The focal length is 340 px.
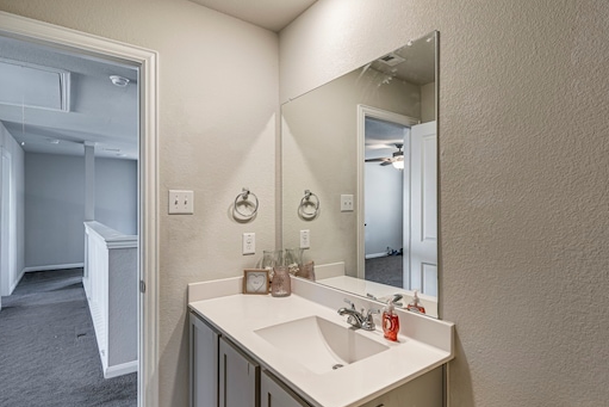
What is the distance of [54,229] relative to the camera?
289 inches

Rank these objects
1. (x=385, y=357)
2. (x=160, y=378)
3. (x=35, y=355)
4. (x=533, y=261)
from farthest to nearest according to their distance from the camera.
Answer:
(x=35, y=355) → (x=160, y=378) → (x=385, y=357) → (x=533, y=261)

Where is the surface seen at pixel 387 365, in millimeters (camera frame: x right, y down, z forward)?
(261, 501, 1039)

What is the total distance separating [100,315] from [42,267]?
4.85m

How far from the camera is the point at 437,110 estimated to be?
1.17 metres

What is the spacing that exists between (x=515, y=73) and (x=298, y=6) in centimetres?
126

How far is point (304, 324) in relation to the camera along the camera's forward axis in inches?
60.2

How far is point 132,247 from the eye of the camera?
2.73 meters

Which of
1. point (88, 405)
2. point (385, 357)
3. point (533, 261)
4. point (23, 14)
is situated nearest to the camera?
point (533, 261)

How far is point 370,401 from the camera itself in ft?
2.99

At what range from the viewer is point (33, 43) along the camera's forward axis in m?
1.54

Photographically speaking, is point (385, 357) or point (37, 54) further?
point (37, 54)

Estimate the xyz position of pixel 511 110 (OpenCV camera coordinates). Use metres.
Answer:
(0.61, -0.27, 0.97)

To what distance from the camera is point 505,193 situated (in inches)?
38.7

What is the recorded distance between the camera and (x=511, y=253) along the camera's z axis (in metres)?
0.97

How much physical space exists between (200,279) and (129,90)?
226cm

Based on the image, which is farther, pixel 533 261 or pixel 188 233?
pixel 188 233

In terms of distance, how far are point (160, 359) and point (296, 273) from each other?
0.78 meters

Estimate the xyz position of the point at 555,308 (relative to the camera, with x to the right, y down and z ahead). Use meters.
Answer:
(0.68, 0.28, 0.87)

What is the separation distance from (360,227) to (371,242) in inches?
4.0

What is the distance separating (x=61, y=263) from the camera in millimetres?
7387

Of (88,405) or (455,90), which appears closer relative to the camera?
(455,90)

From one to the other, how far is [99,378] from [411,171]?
8.63 ft
